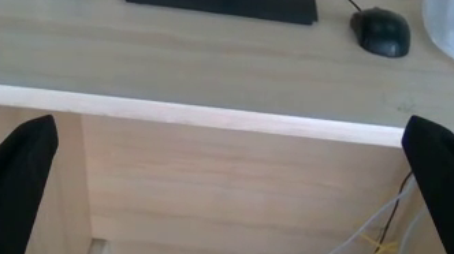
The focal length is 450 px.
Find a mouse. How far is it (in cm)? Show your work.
Pixel: (382, 27)
Endpoints: (356, 33), (409, 33)
Apparent size = 409 - 356 = 53 px
Physical size ~ 5.2 cm
Depth = focal length * physical size / apparent size = 450 * 5.2 / 53 = 44.2 cm
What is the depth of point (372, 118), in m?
0.35
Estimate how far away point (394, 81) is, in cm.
40.6
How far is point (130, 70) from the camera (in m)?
0.38
